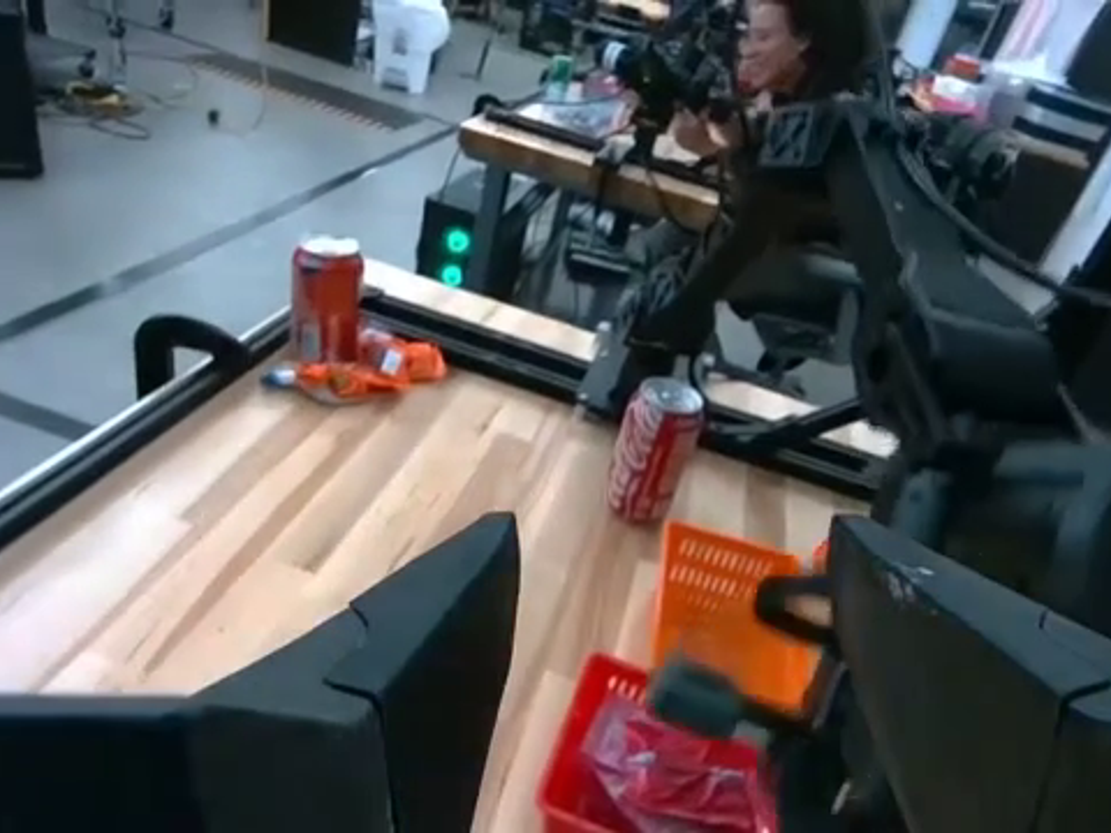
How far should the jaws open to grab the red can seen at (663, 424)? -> 2.4 inches
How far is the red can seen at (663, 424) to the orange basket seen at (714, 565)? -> 4.9 inches
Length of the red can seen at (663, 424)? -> 5.2 inches
